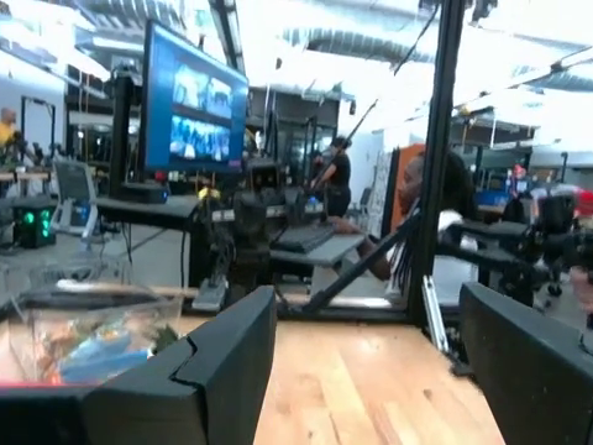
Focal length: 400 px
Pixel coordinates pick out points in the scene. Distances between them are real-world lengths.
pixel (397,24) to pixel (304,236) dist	405 cm
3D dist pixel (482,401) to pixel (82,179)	430 cm
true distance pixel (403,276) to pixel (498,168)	505 cm
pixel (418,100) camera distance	503 cm
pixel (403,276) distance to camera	85 cm
